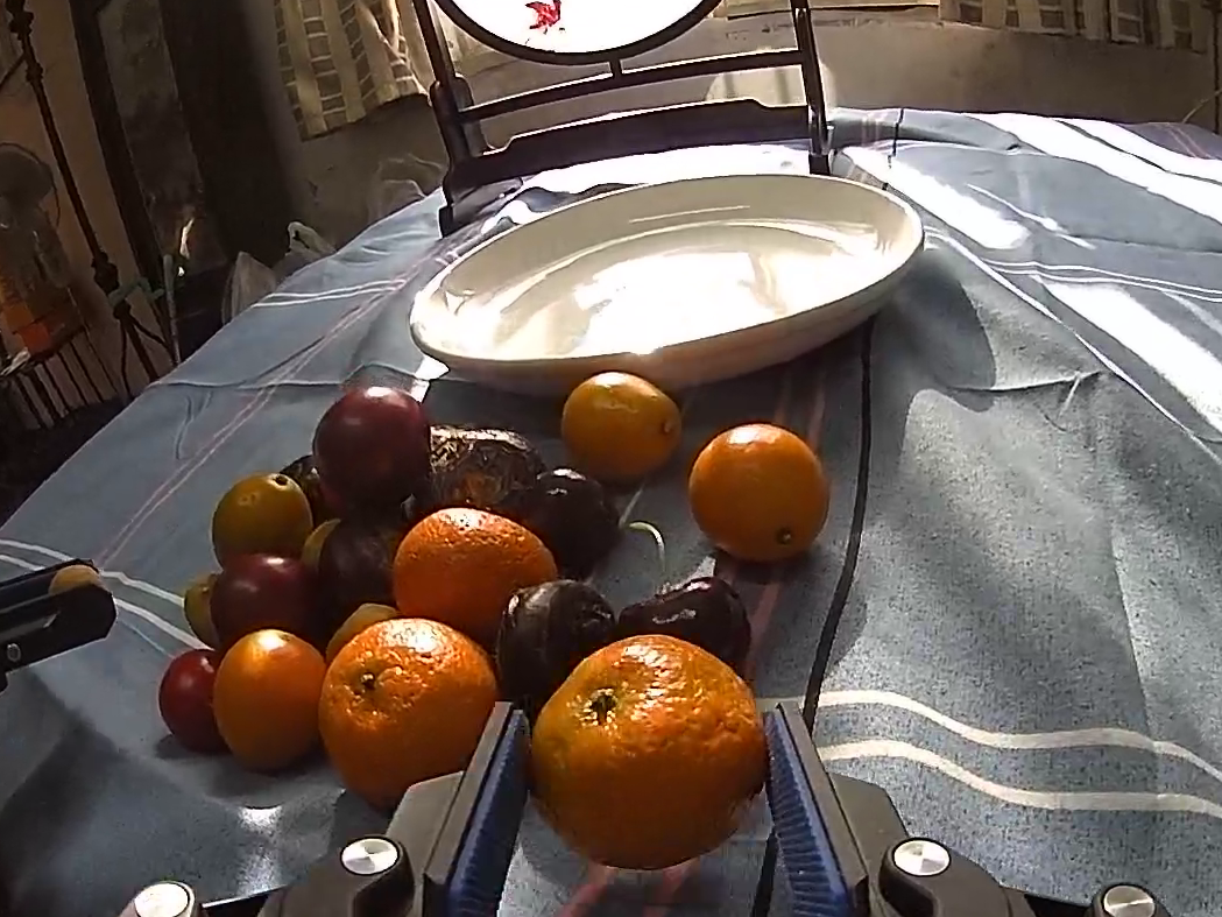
Camera depth of the orange at 647,759 relative to the white plate at 699,281: closer.
In image terms, the vertical direction the orange at 647,759 must move to reach the white plate at 699,281 is up.
Measured against the small red fruit at 188,685, the tangerine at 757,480 falls to the right in the image.
